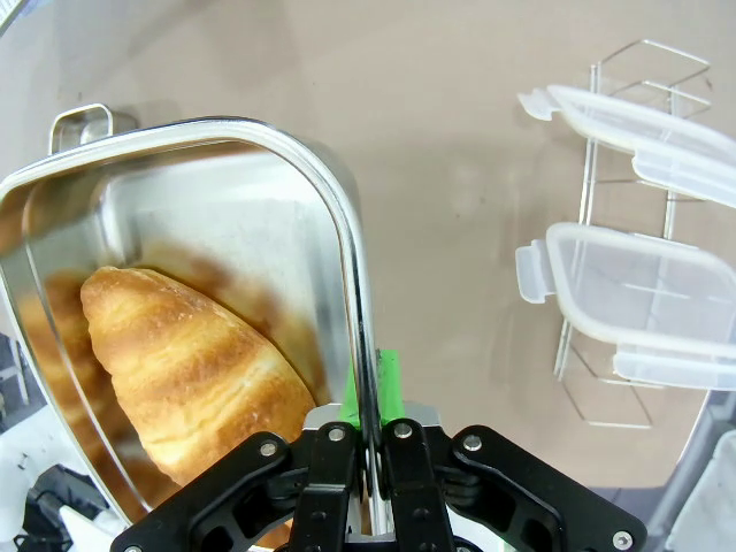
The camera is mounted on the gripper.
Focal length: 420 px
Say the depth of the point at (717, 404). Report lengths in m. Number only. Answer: 1.142
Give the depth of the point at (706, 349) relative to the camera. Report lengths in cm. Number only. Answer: 20.2
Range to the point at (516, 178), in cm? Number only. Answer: 35.3
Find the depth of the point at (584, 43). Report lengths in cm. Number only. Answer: 30.6
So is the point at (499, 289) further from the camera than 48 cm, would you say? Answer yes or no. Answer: No.
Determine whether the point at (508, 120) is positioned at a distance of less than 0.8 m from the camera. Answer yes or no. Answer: Yes.
